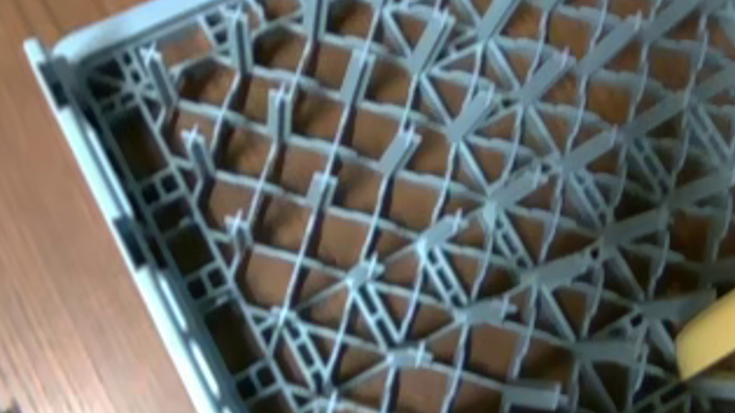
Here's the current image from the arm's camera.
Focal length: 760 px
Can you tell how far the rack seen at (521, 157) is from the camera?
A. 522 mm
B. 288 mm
A
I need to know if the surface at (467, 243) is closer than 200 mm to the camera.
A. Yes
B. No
B
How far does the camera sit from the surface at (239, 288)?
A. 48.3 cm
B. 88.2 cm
A
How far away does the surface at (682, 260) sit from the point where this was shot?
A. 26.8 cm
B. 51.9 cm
B
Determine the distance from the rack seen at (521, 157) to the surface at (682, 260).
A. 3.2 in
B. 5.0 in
B
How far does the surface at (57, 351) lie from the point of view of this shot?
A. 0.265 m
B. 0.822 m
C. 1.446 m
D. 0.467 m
D
